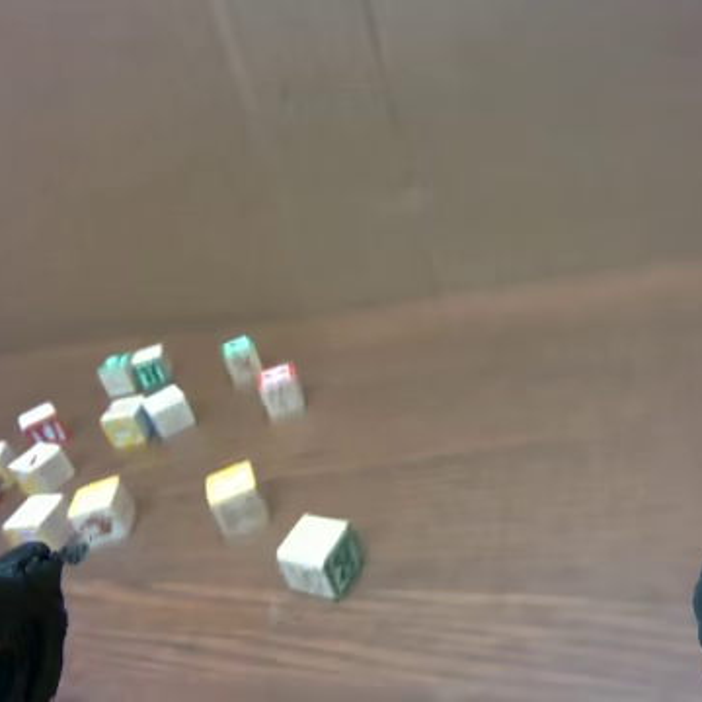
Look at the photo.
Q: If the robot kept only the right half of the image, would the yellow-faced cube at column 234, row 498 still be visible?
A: No.
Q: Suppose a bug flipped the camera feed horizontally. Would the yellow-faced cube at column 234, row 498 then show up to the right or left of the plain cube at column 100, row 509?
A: Left.
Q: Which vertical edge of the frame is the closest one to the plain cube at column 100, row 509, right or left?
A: Left.
